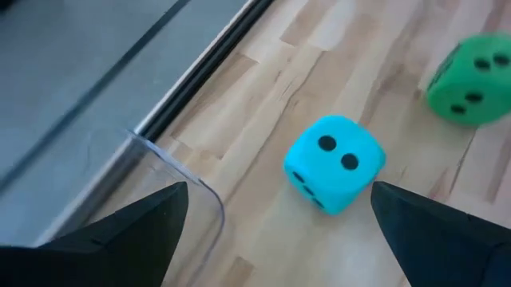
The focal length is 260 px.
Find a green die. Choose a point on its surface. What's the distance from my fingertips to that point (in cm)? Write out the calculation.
Where the fingertips would meet: pixel (281, 191), depth ~ 11.0 cm
Green die: pixel (469, 88), depth ~ 28.7 cm
Ahead = object depth - fingertip depth = 28.7 - 11.0 = 17.7 cm
Right of the fingertips ~ 22.7 cm
Down from the fingertips ~ -8.3 cm
Straight-line distance = sqrt(ahead**2 + right**2 + down**2) = sqrt(17.7**2 + 22.7**2 + (-8.3)**2) = 30.0 cm
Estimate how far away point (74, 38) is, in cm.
168.3
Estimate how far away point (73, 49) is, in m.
1.644
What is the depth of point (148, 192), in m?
0.340
